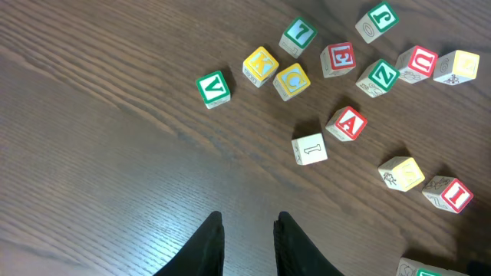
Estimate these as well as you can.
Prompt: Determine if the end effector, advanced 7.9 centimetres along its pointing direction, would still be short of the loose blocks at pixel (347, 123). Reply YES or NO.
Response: YES

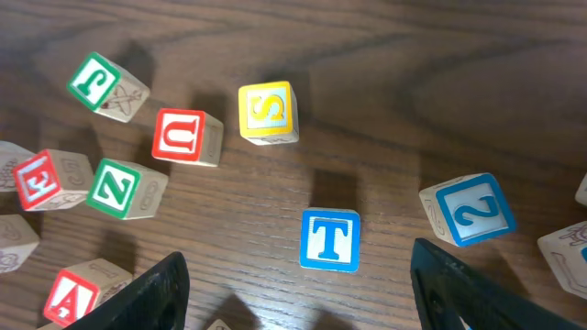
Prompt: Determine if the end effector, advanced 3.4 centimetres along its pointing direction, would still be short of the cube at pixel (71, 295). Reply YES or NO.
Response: YES

